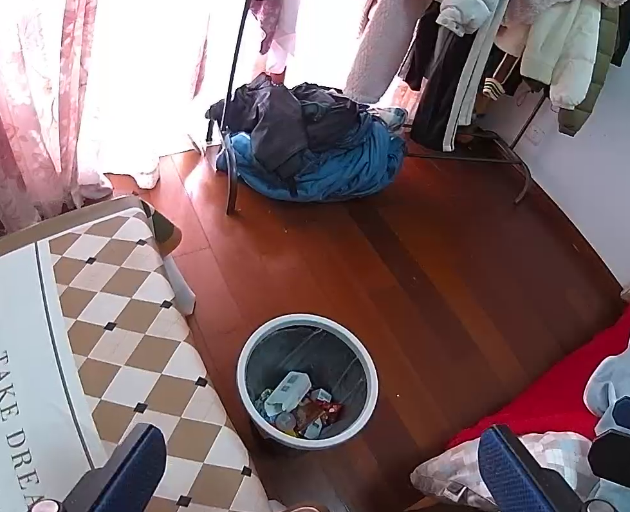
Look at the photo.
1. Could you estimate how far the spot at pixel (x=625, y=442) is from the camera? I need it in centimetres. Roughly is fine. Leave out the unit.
10
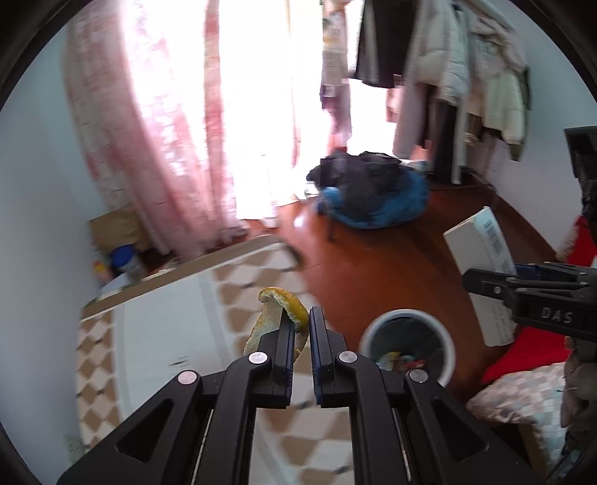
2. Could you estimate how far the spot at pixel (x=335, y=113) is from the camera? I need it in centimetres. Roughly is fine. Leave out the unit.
87
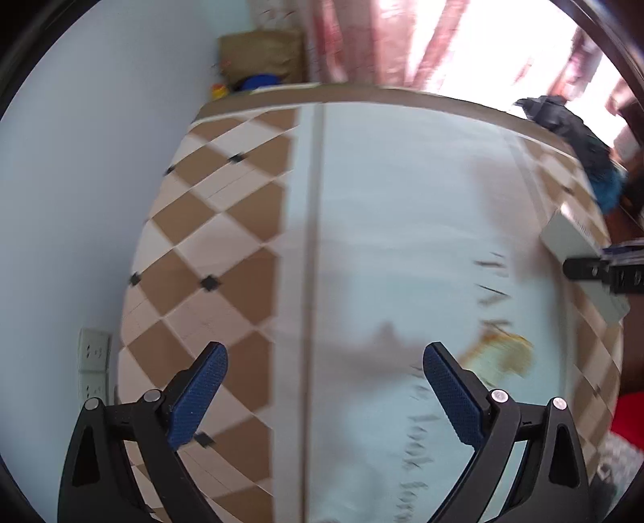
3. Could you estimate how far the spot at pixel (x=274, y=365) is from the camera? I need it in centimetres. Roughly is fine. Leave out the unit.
14
